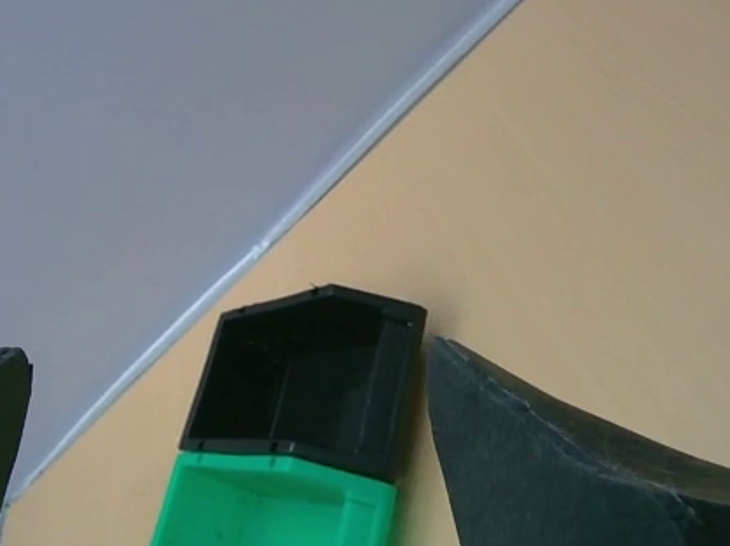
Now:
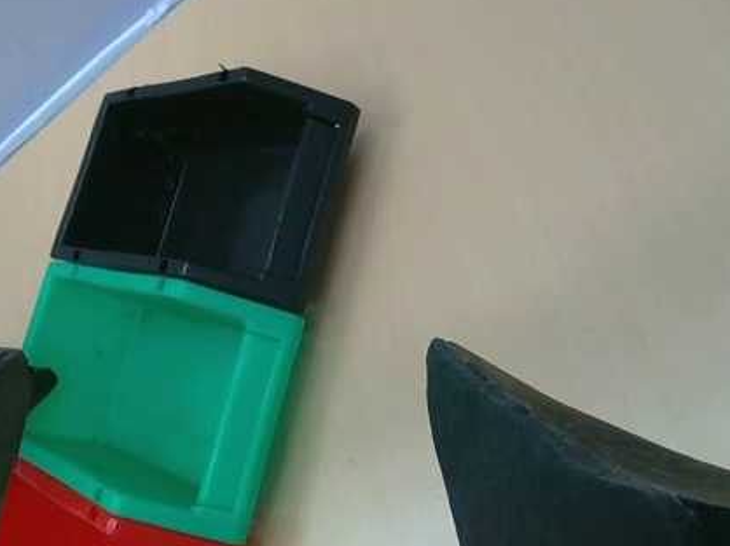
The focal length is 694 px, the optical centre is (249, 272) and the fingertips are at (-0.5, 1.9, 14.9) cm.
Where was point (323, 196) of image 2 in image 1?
[403, 381]
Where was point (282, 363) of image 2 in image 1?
[379, 528]
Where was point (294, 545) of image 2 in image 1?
out of view
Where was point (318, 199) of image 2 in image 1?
[399, 384]
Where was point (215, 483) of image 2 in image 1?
out of view
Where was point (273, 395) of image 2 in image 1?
out of view
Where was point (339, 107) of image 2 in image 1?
[409, 309]
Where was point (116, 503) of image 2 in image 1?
out of view
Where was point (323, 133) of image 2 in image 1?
[398, 331]
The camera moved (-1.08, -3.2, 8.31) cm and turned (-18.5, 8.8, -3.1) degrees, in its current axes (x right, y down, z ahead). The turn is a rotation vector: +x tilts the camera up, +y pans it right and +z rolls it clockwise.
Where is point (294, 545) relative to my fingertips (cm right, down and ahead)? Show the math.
In image 1: out of view, so can't triangulate
Estimated depth ≈ 35.2 cm
Right of the camera ≈ 2.3 cm
Down from the camera ≈ 14.0 cm
Offset = (right, down, depth) − fingertips = (2.3, 14.0, 35.2) − (-0.5, 1.9, 14.9) = (2.8, 12.1, 20.3) cm
Is that point where the fingertips would close? no
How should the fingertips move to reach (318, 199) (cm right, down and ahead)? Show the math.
In image 1: (399, 384)
Lens distortion: small
Without the rotation = (399, 384) rotated by (18.5, -8.8, 3.1) degrees = (289, 163)
Disparity in y = 163 − 199 = -36 px
Pixels from centre = 163 − 272 = -109 px
Depth = (focal length × move down − pixels from centre × move ahead) ÷ disparity = (694 × (-3.2) − (-109) × 8.31) ÷ (-36) = (-2220.8 − (-905.79)) ÷ (-36) = -1315.01 ÷ (-36) = 36.5 cm
Right of the camera = (x − centre x) × depth ÷ focal length = (318 − 249) × 36.5 ÷ 694 = 3.6 cm
Down from the camera = (y − centre y) × depth ÷ focal length = (199 − 272) × 36.5 ÷ 694 = -3.8 cm
Offset = (right, down, depth) − fingertips = (3.6, -3.8, 36.5) − (-0.5, 1.9, 14.9) = (4.1, -5.7, 21.6) cm
Is that point where the fingertips would close? no
